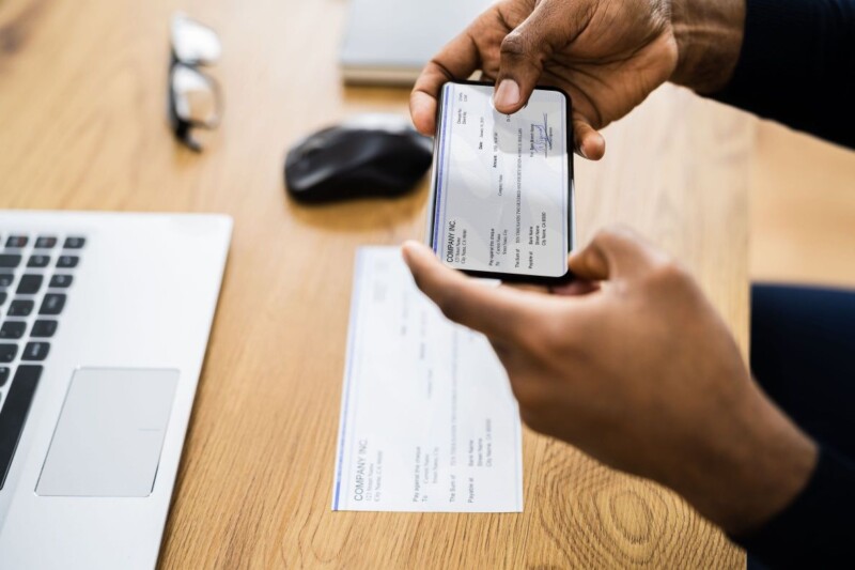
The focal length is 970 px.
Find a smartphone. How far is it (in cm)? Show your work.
Position in the image: (502, 186)
Edge pixels: (492, 83), (513, 280)
Span in pixels = √((513 - 492)² + (280 - 83)²) = 198 px
Actual span ≈ 13.0 cm
Depth = focal length × actual span / span in pixels = 970 × 13.0 / 198 = 63.7 cm
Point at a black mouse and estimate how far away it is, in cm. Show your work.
Position in the image: (358, 159)
Edge pixels: (285, 174), (432, 145)
Span in pixels = √((432 - 285)² + (174 - 145)²) = 150 px
Actual span ≈ 11.7 cm
Depth = focal length × actual span / span in pixels = 970 × 11.7 / 150 = 75.7 cm
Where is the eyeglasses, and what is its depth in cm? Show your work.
Position in the image: (192, 80)
Edge pixels: (190, 18), (193, 150)
Span in pixels = √((193 - 190)² + (150 - 18)²) = 132 px
Actual span ≈ 11.2 cm
Depth = focal length × actual span / span in pixels = 970 × 11.2 / 132 = 82.3 cm
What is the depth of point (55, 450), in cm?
62.4
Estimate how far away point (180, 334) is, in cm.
68.1
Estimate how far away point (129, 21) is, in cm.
88.2
